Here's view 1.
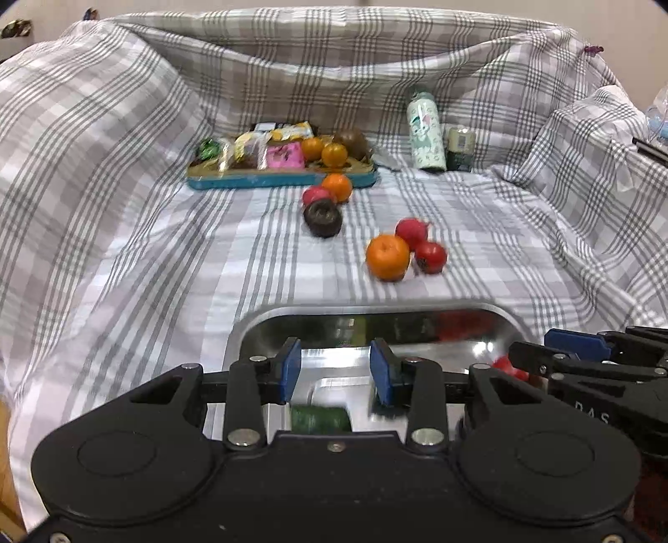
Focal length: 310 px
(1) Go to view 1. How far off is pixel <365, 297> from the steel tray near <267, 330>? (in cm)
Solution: Approximately 9.2 centimeters.
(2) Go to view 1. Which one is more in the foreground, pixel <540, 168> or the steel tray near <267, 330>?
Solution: The steel tray near <267, 330>.
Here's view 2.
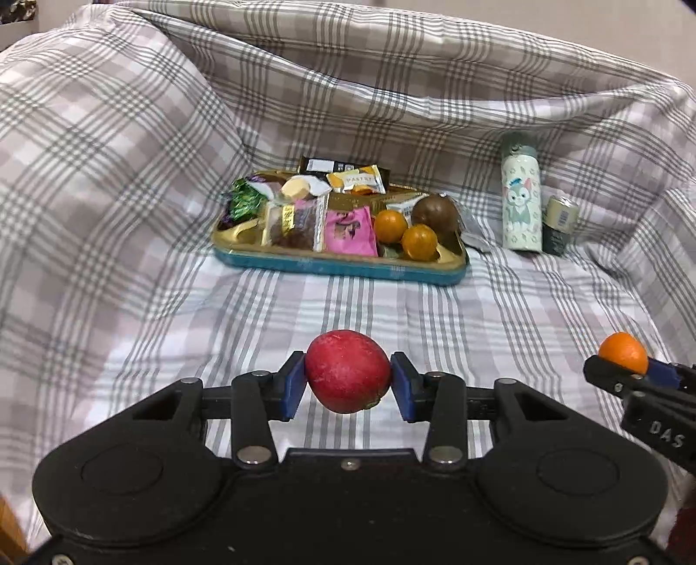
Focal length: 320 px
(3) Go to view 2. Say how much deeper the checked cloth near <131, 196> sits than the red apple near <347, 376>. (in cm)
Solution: Approximately 14.1 centimeters.
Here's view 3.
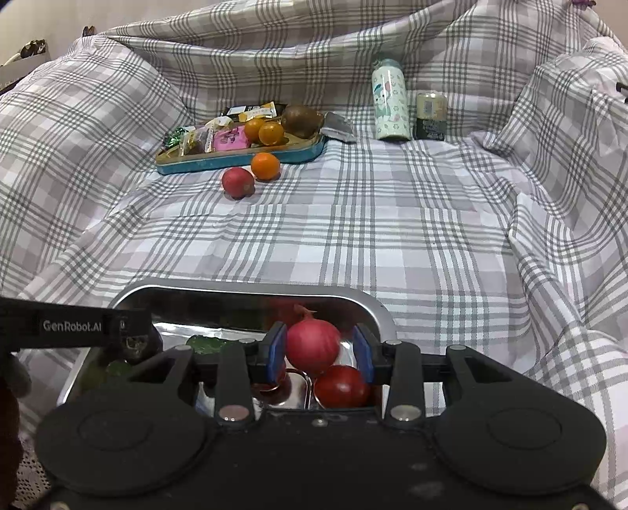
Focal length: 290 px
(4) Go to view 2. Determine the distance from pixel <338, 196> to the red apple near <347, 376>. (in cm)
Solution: Approximately 32.1 centimeters.
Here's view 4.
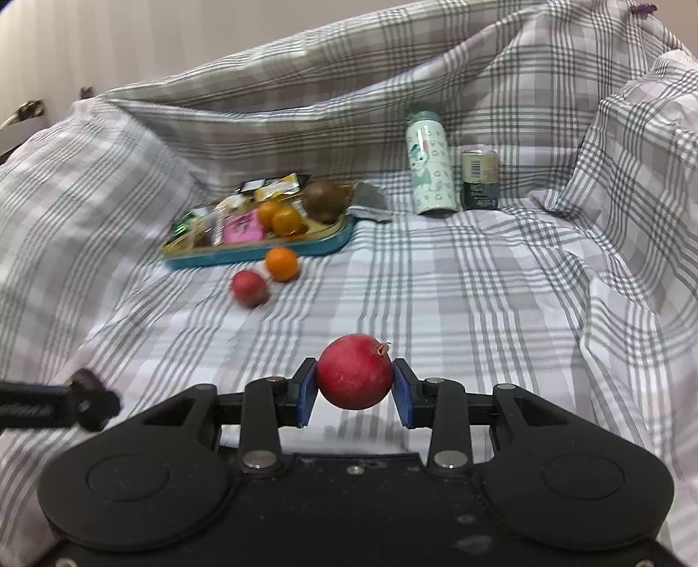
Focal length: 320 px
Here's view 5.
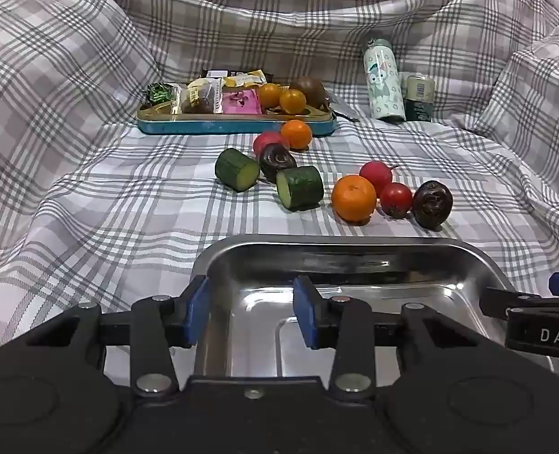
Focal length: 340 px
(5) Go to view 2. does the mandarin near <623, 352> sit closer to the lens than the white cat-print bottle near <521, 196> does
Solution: Yes.
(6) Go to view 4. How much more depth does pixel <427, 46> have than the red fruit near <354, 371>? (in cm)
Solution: Approximately 28.4 centimeters.
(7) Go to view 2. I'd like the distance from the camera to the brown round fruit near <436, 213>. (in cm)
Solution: Approximately 37.1 centimeters.
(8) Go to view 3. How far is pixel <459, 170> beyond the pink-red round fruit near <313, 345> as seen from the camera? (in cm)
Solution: Approximately 26.7 centimeters.
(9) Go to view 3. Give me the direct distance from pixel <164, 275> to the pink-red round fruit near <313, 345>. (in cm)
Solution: Approximately 20.5 centimeters.
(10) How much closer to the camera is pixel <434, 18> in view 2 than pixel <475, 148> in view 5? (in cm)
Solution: 17.8 centimeters.
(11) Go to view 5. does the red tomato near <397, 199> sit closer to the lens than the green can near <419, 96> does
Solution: Yes.
